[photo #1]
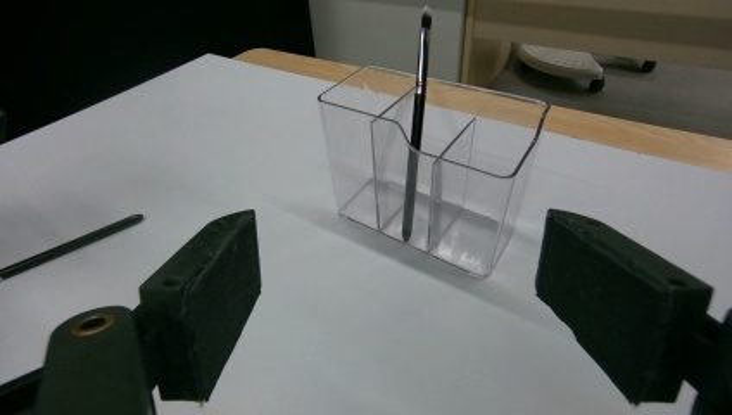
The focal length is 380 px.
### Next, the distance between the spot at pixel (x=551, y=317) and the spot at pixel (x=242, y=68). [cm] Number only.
51.3

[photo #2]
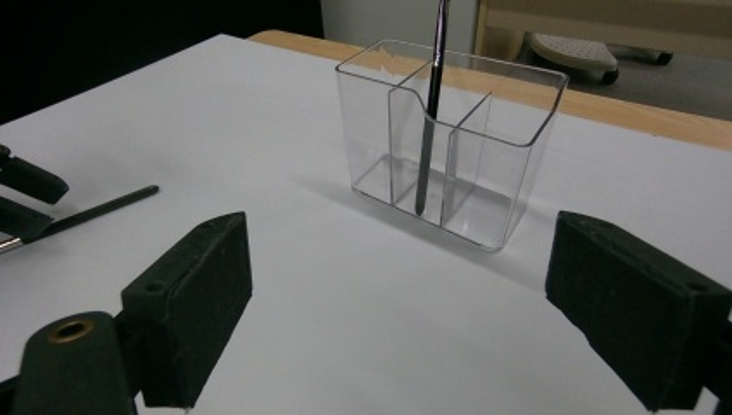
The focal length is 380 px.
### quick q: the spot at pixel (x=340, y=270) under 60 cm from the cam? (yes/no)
yes

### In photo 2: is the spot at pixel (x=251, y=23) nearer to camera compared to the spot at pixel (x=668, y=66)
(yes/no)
yes

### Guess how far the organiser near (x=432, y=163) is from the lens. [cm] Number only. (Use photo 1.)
21.0

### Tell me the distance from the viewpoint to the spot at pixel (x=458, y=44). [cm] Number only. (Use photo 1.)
139.4

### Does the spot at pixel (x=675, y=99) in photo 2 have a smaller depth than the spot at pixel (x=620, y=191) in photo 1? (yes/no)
no

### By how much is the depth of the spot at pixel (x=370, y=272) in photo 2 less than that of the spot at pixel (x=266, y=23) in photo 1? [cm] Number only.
123.5

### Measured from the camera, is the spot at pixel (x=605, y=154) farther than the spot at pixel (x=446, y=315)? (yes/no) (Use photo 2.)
yes

